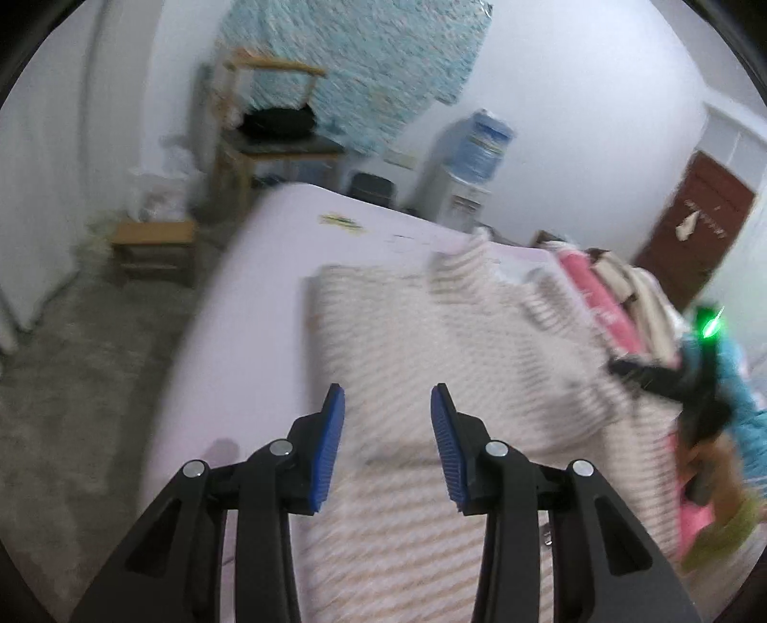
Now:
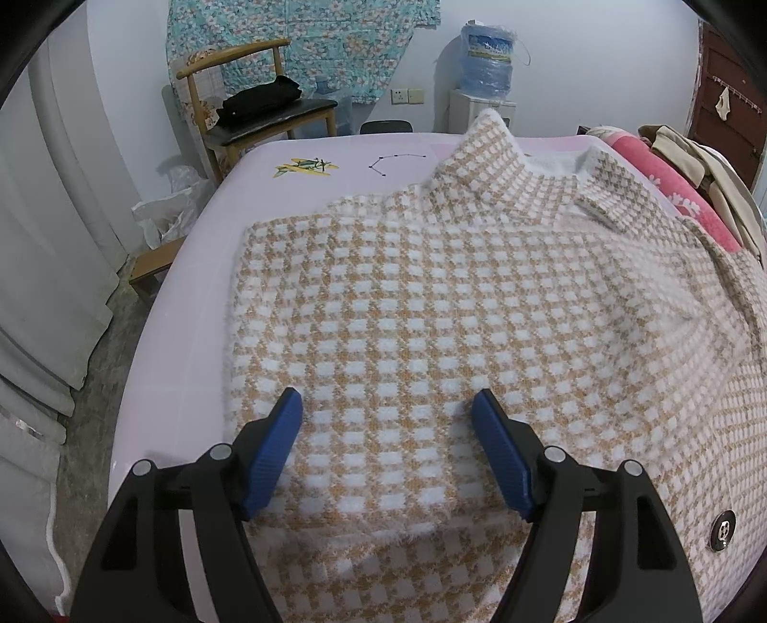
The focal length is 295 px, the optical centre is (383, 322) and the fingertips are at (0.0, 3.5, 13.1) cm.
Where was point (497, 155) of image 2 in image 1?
[479, 264]
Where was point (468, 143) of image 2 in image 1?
[465, 252]
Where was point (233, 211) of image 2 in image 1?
[283, 244]
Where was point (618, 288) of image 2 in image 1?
[532, 362]
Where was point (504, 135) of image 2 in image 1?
[487, 250]
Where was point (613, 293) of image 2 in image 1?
[529, 363]
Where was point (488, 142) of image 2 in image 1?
[477, 254]
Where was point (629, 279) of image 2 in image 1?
[539, 358]
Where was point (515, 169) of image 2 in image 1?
[487, 276]
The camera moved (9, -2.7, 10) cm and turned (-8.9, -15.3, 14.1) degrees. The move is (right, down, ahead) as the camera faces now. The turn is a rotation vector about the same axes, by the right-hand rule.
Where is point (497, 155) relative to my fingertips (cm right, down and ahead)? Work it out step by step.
Same point in image 1: (479, 264)
Lens distortion: too large to triangulate
Depth by eye ≈ 20.7 cm
Right of the camera ≈ 9.6 cm
Down from the camera ≈ -14.1 cm
Offset = (right, down, depth) − fingertips = (9.6, -14.1, 20.7) − (0.0, 3.5, 13.1) = (9.6, -17.6, 7.6) cm
Between the fingers? no
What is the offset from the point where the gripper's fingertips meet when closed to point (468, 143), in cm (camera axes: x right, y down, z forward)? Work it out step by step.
Same point in image 1: (465, 252)
Lens distortion: too large to triangulate
Depth by eye ≈ 20.2 cm
Right of the camera ≈ 7.0 cm
Down from the camera ≈ -14.6 cm
Offset = (right, down, depth) − fingertips = (7.0, -14.6, 20.2) − (0.0, 3.5, 13.1) = (7.0, -18.1, 7.1) cm
Between the fingers? no
